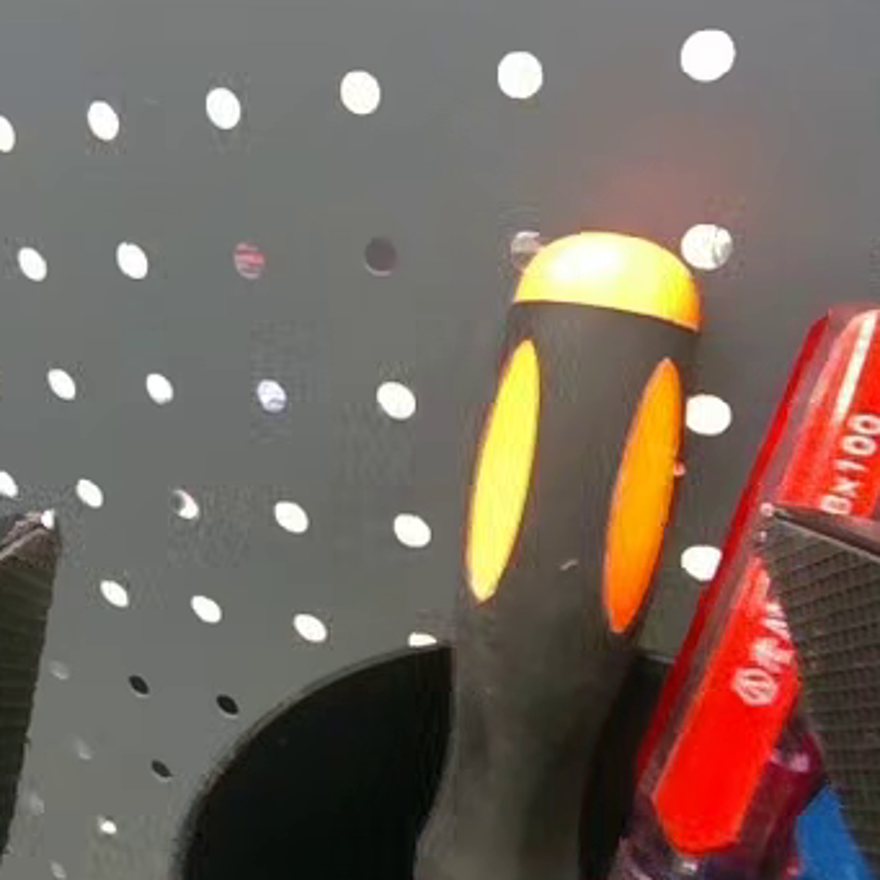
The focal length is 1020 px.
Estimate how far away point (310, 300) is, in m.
0.17
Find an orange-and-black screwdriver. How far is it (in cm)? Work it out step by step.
Location: (581, 432)
Edges: (465, 566), (647, 603)
Size in the image = sqrt((647 - 465)^2 + (603 - 566)^2) = 186 px
Physical size ≈ 2.5 cm
Distance = focal length * physical size / size in the image = 1020 * 2.5 / 186 = 13.7 cm
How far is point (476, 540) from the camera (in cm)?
14.3
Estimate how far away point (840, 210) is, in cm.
12.6
